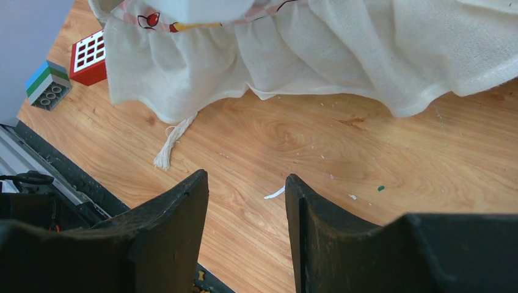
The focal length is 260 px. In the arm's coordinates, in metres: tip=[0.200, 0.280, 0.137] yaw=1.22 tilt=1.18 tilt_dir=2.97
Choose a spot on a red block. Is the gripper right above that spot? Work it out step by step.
Red block: pixel (88, 51)
Spot straight below the gripper: (301, 192)
Gap right in the image ≈ -0.313 m
Gap up in the image ≈ 0.226 m
Image right, in the arm's axes = (cos(yaw), sin(yaw)) = (cos(1.22), sin(1.22)) = (0.344, 0.939)
Image up, in the arm's axes = (-sin(yaw), cos(yaw)) = (-0.939, 0.344)
Move = gap right × image right + gap up × image up = -0.313 × (0.344, 0.939) + 0.226 × (-0.939, 0.344) = (-0.320, -0.216) m
Target = tip + move = (0.200, 0.280) + (-0.320, -0.216) = (-0.120, 0.064) m
Distance to move = √((-0.320)² + (-0.216)²) = 0.386 m
Lined up (within 0.02 m)? 0.386 ≥ 0.02, so no
